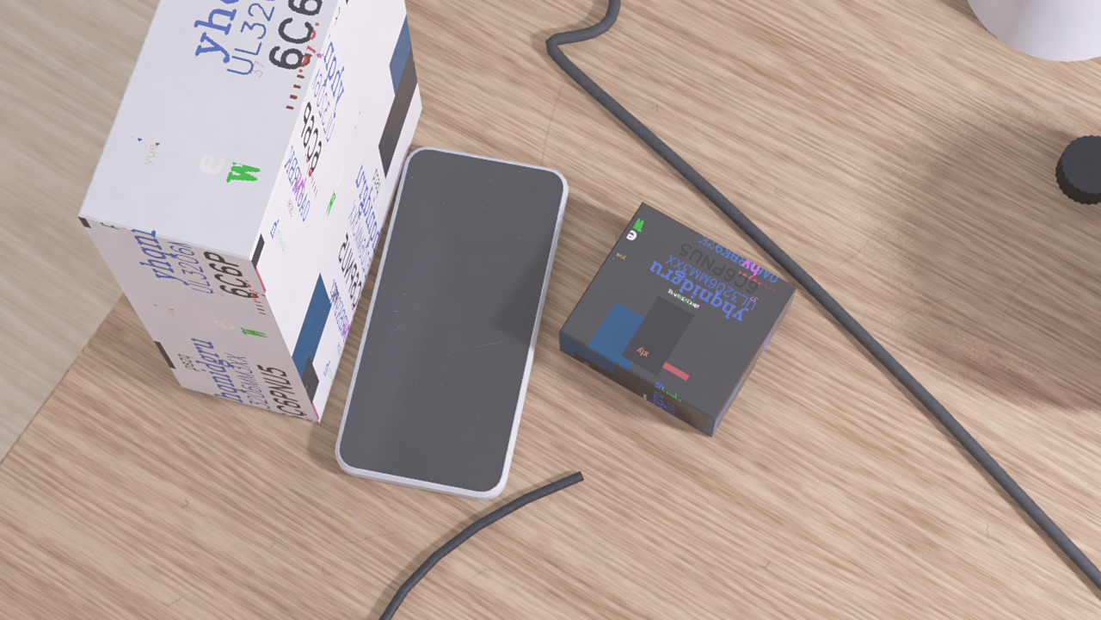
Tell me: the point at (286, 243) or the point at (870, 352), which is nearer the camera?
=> The point at (286, 243).
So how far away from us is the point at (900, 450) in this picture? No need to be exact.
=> 864 millimeters.
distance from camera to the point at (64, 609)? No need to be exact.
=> 846 millimeters.
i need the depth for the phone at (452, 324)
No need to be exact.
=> 877 millimeters.
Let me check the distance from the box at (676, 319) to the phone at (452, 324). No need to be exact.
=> 98 millimeters.
